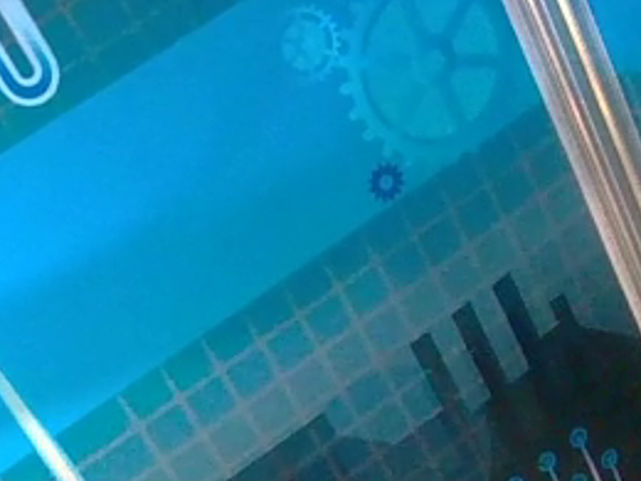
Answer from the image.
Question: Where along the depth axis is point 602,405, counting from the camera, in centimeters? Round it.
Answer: 88 centimeters

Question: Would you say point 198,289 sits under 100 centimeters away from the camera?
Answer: Yes

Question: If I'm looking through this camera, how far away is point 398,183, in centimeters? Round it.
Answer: 77 centimeters

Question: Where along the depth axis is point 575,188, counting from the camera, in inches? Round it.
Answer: 33 inches

